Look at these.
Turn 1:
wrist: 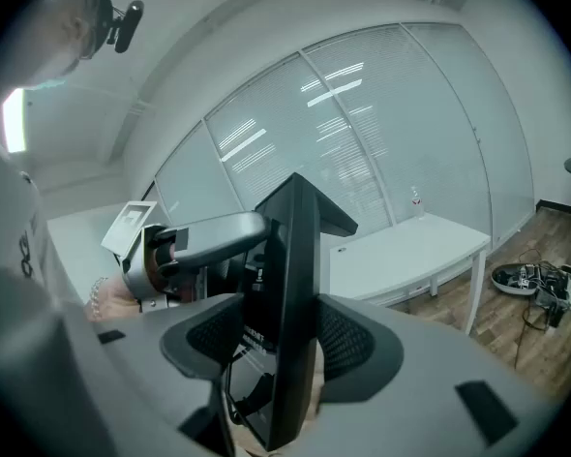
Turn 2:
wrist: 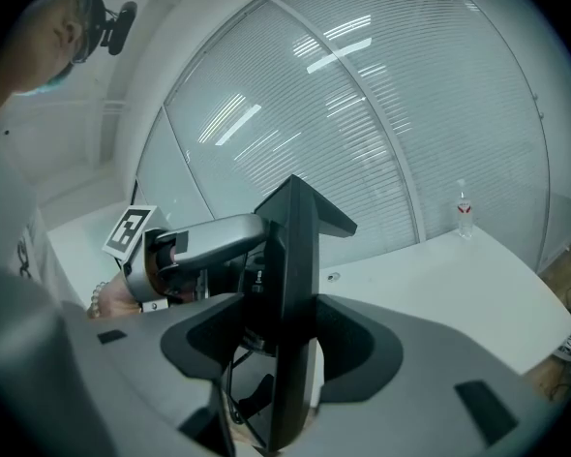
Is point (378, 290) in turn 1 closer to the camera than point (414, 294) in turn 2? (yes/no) no
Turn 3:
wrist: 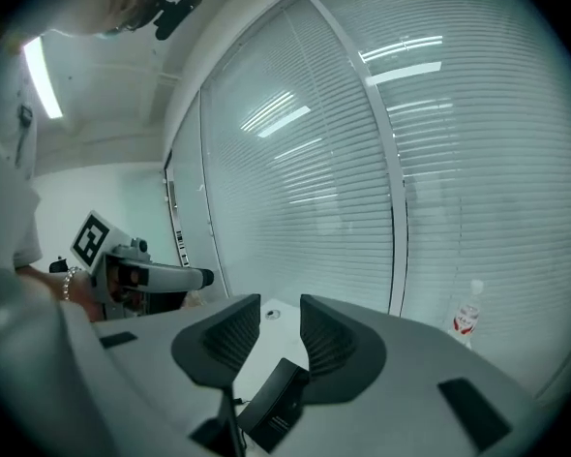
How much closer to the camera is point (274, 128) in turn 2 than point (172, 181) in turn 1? 82.5 cm
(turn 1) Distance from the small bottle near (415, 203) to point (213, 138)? ~176.4 cm
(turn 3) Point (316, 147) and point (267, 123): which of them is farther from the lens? point (267, 123)
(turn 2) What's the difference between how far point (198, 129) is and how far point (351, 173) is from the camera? ~16.4 cm
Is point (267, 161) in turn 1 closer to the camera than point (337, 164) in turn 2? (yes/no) no
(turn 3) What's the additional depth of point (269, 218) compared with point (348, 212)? ~21.8 cm
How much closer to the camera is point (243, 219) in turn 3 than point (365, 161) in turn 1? 16.7 cm
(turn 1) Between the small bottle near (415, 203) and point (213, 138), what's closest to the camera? the small bottle near (415, 203)
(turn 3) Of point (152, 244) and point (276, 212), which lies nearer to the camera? point (276, 212)
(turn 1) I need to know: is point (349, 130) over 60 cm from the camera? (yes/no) yes
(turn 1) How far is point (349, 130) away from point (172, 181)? ~190.2 cm
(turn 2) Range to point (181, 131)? ~80.2 cm
